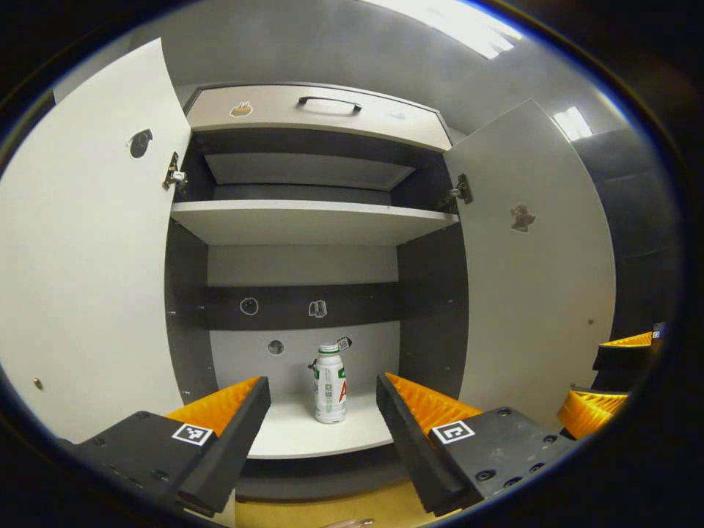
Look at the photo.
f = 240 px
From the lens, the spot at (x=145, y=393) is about 13.1 cm away.
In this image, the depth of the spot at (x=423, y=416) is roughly 9.2 cm.
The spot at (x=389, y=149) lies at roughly 41.6 cm from the camera.
